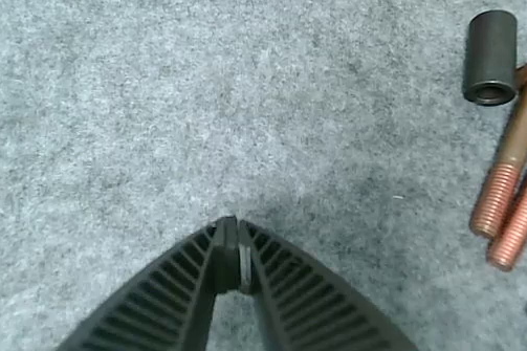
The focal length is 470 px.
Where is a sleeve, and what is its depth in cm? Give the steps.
Pixel: (489, 56)
Edge pixels: (488, 105), (491, 11)
Span in the image = sqrt((491 - 488)^2 + (105 - 11)^2) = 94 px
Actual span: about 3.7 cm
Depth = focal length * actual span / span in the image = 470 * 3.7 / 94 = 18.5 cm
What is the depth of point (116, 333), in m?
0.09
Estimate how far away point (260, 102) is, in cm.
18.5
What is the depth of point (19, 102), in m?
0.18
